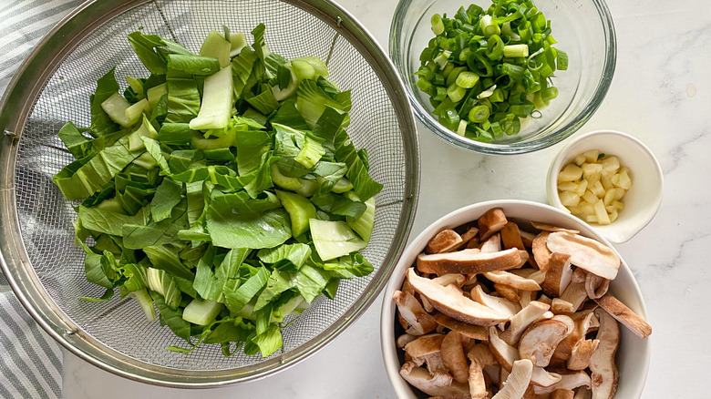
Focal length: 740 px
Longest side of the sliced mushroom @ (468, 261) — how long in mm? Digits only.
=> 56
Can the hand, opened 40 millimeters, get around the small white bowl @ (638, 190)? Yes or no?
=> No
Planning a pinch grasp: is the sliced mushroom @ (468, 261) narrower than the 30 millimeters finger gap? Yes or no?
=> Yes
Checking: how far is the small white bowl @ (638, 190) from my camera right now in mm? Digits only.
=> 458
